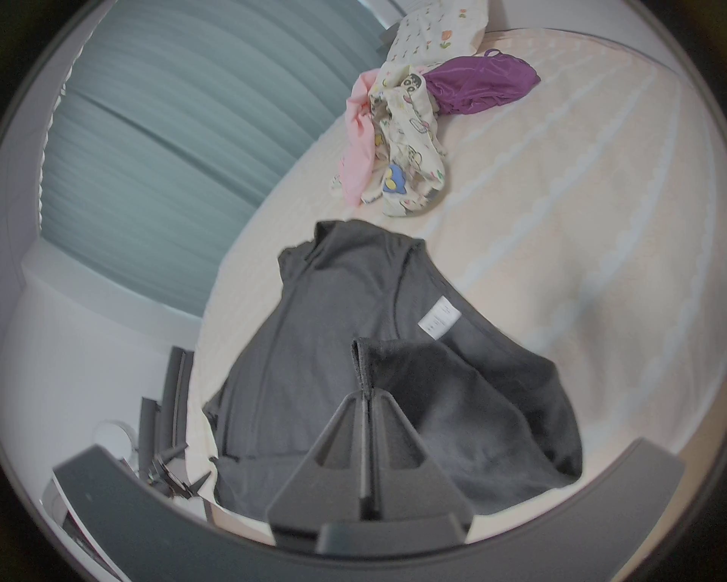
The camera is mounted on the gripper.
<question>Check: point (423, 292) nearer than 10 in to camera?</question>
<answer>Yes</answer>
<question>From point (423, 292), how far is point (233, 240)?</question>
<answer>Around 74.8 in</answer>
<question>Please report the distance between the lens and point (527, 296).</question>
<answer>Around 4.8 in</answer>
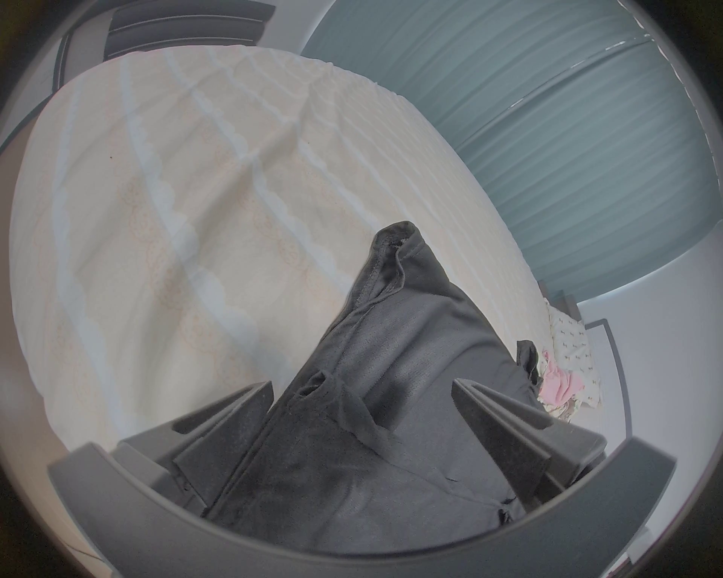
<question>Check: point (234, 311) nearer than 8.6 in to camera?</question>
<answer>Yes</answer>
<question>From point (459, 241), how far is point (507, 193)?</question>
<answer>Around 52.5 in</answer>
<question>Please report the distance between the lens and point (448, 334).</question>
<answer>Around 7.7 in</answer>
